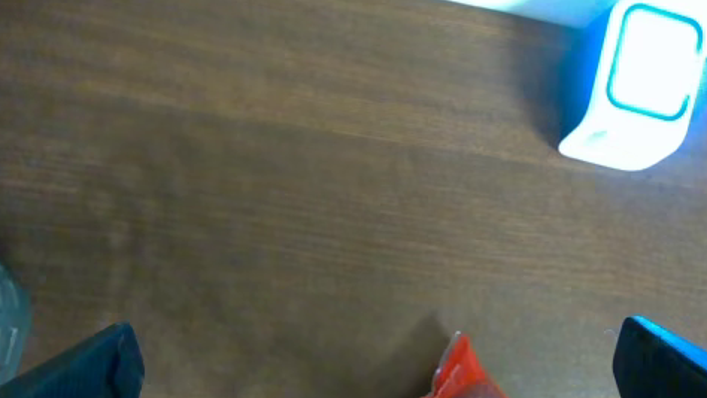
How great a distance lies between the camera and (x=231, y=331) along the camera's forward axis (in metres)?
0.357

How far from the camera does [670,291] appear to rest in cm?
40.7

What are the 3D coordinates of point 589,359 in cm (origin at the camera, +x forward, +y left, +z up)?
(38.4, -19.1, -13.0)

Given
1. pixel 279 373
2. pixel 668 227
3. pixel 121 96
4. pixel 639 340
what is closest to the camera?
pixel 639 340

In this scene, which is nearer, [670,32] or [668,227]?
[670,32]

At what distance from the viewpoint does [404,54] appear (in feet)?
1.394

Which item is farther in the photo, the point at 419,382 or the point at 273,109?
the point at 273,109

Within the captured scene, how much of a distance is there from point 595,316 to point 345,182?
0.235 m

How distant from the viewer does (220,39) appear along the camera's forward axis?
0.406 m

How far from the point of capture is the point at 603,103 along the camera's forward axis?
366mm

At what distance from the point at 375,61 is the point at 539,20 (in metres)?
0.174

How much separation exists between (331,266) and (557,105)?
0.254 metres

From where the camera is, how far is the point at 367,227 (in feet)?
1.268

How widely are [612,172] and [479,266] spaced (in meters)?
0.159

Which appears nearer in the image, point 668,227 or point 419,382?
point 419,382

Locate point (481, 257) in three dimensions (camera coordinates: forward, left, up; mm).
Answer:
(392, -104, -47)

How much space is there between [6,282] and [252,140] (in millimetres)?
186

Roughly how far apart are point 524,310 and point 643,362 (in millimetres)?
321

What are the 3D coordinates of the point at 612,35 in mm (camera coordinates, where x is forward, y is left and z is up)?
(367, -206, 131)

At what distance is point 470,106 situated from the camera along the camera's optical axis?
0.422 m

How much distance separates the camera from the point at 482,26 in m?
0.442

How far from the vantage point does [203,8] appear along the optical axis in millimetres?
410

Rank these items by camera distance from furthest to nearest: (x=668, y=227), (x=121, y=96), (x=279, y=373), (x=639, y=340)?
(x=668, y=227) → (x=121, y=96) → (x=279, y=373) → (x=639, y=340)
